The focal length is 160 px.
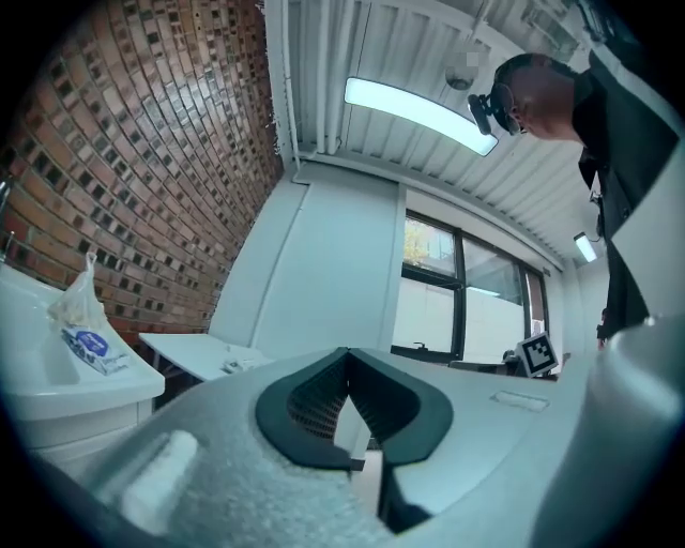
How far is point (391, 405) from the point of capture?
0.063m

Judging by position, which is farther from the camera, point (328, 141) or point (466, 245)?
point (466, 245)

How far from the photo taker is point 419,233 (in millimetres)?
1983

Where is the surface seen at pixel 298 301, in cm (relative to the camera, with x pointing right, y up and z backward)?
(-36.0, -24.9, -117.5)

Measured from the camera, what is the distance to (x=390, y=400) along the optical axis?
64 millimetres

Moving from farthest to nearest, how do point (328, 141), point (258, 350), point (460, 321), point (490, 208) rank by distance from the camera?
point (490, 208) → point (460, 321) → point (328, 141) → point (258, 350)

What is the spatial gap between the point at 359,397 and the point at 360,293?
1.181 metres

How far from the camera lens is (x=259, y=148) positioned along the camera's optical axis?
103.4 cm

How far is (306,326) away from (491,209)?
273.0 cm

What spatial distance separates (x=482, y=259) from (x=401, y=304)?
1.608m

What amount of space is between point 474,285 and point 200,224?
2.870 m

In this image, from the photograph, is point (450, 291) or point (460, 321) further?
point (450, 291)

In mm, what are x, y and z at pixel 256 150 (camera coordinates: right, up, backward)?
(-704, 928, -1009)

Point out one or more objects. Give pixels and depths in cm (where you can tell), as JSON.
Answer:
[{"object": "pack", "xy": [232, 367], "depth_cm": 54.3}, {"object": "table", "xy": [192, 349]}]

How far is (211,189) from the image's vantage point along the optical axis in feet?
2.468

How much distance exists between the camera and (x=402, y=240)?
1459 millimetres

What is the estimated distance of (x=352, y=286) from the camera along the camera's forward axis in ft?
4.166

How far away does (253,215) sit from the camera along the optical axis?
1.302m
